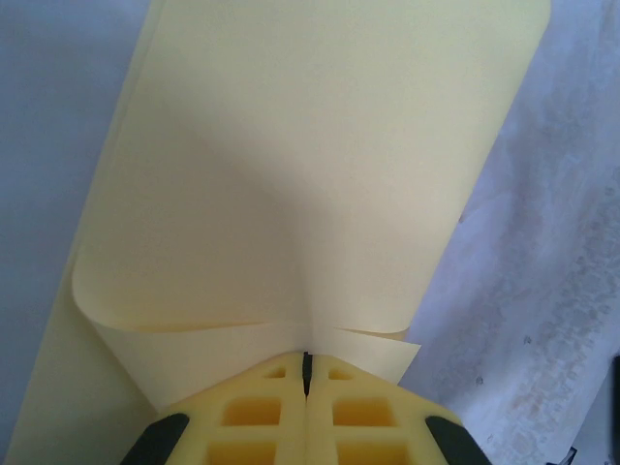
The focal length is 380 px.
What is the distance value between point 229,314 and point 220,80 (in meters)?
0.044

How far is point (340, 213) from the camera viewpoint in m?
0.088

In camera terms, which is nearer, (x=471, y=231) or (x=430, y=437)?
(x=430, y=437)

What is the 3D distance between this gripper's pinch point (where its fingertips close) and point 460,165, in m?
0.074

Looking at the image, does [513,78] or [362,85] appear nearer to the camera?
[362,85]

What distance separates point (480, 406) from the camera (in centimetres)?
20.2

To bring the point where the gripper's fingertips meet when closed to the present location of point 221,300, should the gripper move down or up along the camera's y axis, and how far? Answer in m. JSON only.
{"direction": "up", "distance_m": 0.021}

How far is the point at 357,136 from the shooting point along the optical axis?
8.4cm

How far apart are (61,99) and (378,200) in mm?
69

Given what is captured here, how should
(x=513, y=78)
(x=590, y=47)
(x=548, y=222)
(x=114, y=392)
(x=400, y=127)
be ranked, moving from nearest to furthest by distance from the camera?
1. (x=114, y=392)
2. (x=400, y=127)
3. (x=513, y=78)
4. (x=590, y=47)
5. (x=548, y=222)

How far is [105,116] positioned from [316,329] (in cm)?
6.6

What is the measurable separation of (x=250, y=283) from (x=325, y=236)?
0.068 feet

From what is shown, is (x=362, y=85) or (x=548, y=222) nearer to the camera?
(x=362, y=85)

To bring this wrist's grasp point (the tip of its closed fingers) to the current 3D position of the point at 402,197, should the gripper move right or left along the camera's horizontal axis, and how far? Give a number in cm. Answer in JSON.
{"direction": "right", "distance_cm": 2.5}

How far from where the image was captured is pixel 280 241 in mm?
80

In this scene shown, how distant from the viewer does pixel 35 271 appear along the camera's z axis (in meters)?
0.053

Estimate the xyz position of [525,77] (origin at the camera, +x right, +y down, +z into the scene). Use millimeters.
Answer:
(70, -50, 119)

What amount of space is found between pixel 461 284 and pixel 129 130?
4.79 inches

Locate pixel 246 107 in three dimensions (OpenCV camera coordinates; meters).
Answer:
(-0.010, -0.022, 0.065)

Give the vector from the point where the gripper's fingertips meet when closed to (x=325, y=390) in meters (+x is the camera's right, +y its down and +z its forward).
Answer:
(0.003, -0.005, -0.021)

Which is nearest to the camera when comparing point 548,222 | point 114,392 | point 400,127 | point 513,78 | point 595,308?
point 114,392

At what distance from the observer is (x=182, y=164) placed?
6.2 cm

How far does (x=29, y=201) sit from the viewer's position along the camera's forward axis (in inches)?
1.95

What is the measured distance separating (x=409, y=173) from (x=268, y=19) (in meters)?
0.053

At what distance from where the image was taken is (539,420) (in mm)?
319

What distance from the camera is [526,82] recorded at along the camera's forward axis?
120mm

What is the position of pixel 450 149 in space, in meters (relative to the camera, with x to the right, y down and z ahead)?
(0.042, -0.024, 0.107)
